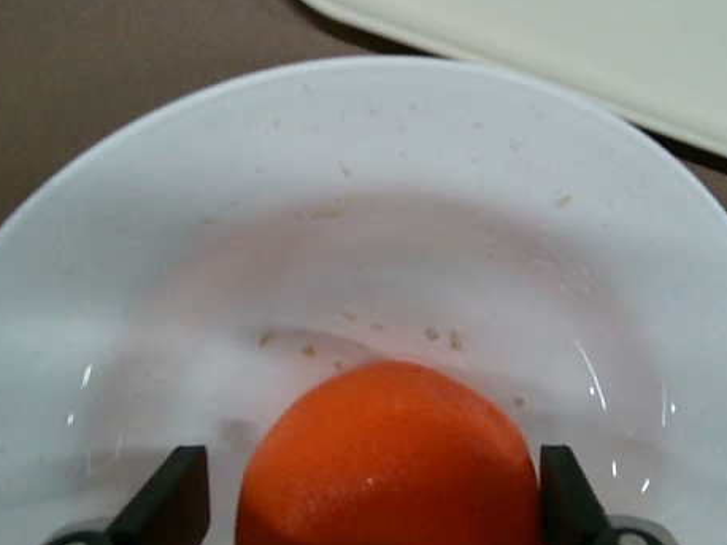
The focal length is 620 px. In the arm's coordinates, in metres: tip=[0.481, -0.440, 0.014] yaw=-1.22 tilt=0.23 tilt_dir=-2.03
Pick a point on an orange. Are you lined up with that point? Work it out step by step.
Orange: at (388, 493)
Going straight down, the gripper lands at: (374, 463)
Offset right in the picture ~ 0.000 m
Offset up in the picture ~ 0.019 m (measured in the arm's xy plane; from this camera angle, the point appears below the landing spot)
Picture right, in the arm's axes = (cos(yaw), sin(yaw)) = (cos(-1.22), sin(-1.22)) = (0.344, -0.939)
Picture up, in the arm's axes = (-sin(yaw), cos(yaw)) = (0.939, 0.344)
Move = offset right * picture right + offset up * picture up = 0.000 * (0.344, -0.939) + 0.019 * (0.939, 0.344) = (0.018, 0.007) m
Target = tip + move = (0.481, -0.440) + (0.018, 0.007) = (0.499, -0.433) m
Distance to move = sqrt(0.018**2 + 0.007**2) = 0.019 m
Lined up (within 0.02 m)? 0.019 < 0.02, so yes
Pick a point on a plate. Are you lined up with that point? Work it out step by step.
Plate: at (307, 220)
Going straight down, the gripper lands at: (374, 463)
Offset right in the picture ~ -0.014 m
Offset up in the picture ~ 0.065 m
Picture right, in the arm's axes = (cos(yaw), sin(yaw)) = (cos(-1.22), sin(-1.22)) = (0.344, -0.939)
Picture up, in the arm's axes = (-sin(yaw), cos(yaw)) = (0.939, 0.344)
Move = offset right * picture right + offset up * picture up = -0.014 * (0.344, -0.939) + 0.065 * (0.939, 0.344) = (0.056, 0.036) m
Target = tip + move = (0.481, -0.440) + (0.056, 0.036) = (0.537, -0.404) m
Distance to move = sqrt(0.056**2 + 0.036**2) = 0.067 m
Lined up (within 0.02 m)? 0.067 >= 0.02, so no
